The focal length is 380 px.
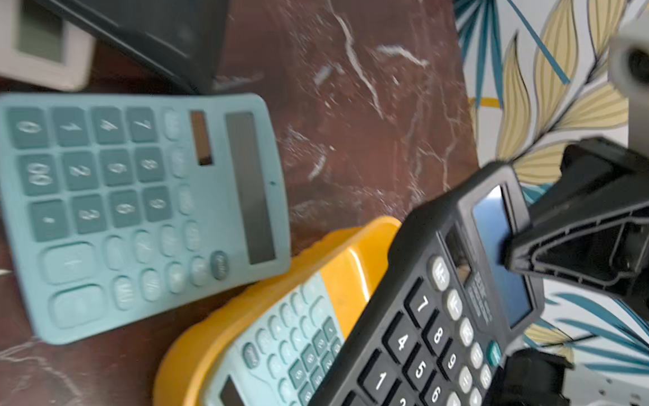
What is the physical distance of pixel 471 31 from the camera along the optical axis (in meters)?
0.670

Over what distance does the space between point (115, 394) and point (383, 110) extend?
36.1 cm

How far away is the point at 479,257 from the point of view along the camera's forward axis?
18.1 cm

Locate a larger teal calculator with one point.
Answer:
(139, 213)

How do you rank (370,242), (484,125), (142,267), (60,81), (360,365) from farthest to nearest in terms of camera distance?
1. (484,125)
2. (370,242)
3. (142,267)
4. (60,81)
5. (360,365)

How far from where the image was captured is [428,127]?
52.8 cm

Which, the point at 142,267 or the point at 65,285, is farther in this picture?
the point at 142,267

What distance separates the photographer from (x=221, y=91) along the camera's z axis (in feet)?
0.961

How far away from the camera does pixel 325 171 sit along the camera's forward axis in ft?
1.213

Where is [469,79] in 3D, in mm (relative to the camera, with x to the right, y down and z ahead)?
(272, -214, 694)

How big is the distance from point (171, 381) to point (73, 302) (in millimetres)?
63

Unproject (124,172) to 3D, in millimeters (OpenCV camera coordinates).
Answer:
(-111, -15, 220)

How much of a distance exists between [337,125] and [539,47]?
43.7 centimetres

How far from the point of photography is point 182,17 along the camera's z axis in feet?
0.738

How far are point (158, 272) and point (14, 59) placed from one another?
118 millimetres

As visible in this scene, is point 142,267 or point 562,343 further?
point 562,343

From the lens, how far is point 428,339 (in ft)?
0.526

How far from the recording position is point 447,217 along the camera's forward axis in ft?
0.547
